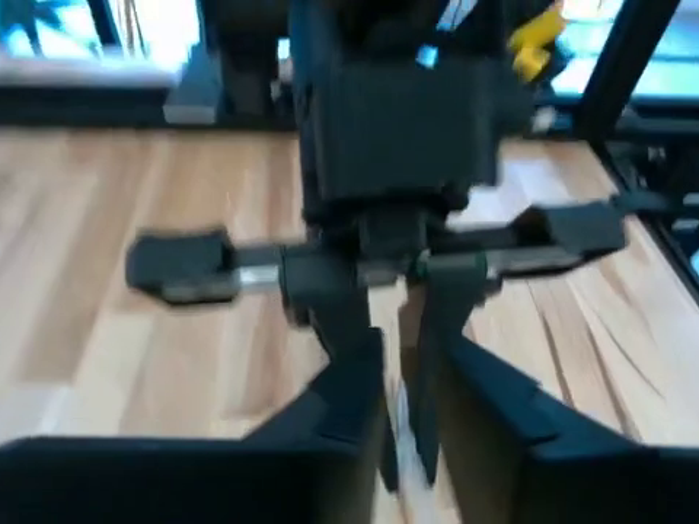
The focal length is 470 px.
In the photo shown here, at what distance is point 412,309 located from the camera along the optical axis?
0.188 meters

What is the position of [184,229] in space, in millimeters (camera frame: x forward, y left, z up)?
(386, 136, 27)

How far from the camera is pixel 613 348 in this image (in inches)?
13.12

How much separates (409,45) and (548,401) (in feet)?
0.449

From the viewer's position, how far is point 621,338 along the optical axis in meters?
0.340

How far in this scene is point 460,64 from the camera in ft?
0.404

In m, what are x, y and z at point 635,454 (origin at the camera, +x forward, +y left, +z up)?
(0.036, -0.022, -0.015)

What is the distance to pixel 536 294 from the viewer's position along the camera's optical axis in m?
0.363

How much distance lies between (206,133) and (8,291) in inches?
9.25

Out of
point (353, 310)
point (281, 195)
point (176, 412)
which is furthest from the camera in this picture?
point (281, 195)

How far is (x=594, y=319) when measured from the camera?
350 millimetres

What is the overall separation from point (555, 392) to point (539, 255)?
0.163 m

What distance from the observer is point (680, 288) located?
376mm

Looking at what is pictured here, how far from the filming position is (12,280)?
33.9 cm

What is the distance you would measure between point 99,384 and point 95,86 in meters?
0.353

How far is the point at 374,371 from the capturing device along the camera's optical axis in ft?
0.258

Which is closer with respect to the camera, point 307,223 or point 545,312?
point 307,223

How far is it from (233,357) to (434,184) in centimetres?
22.4

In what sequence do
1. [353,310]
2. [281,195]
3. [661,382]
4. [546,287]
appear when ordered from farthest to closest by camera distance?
[281,195] > [546,287] > [661,382] > [353,310]

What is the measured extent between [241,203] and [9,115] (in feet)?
0.864

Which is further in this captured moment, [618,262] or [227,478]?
[618,262]

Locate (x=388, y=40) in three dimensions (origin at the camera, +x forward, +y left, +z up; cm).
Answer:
(16.6, -1.3, 7.8)

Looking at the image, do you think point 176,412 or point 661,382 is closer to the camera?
point 176,412
